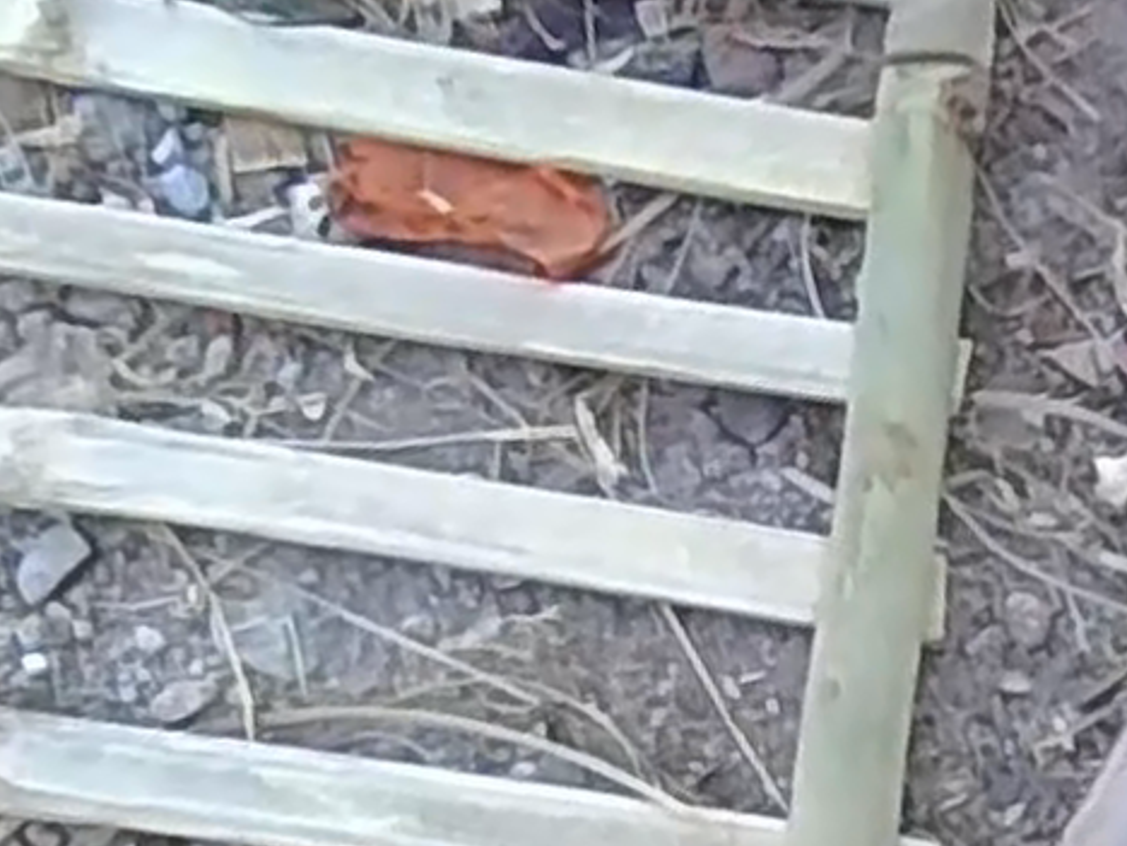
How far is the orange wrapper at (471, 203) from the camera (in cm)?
51.4
